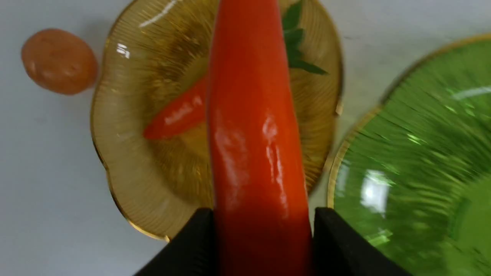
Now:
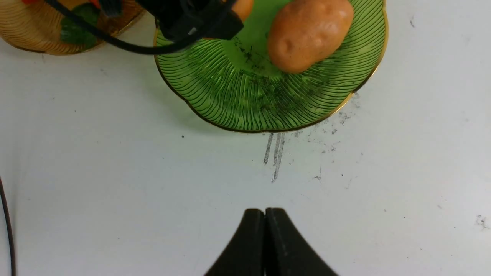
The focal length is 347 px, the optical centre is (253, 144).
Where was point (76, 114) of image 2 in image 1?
out of view
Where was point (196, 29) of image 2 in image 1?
moved
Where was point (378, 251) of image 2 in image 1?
out of view
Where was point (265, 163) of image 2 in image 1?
out of view
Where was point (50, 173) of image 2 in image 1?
out of view
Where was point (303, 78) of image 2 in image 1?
out of view
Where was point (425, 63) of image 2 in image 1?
out of view
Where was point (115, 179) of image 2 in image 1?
out of view
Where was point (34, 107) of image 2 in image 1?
out of view
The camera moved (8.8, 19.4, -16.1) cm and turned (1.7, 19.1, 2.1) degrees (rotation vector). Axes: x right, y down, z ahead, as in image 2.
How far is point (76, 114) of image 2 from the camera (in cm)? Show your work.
Same point in image 1: out of view, so can't triangulate
Depth by eye ≈ 43.2 cm
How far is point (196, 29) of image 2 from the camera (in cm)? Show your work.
Same point in image 1: it moved, so can't triangulate
Depth by eye ≈ 26.7 cm
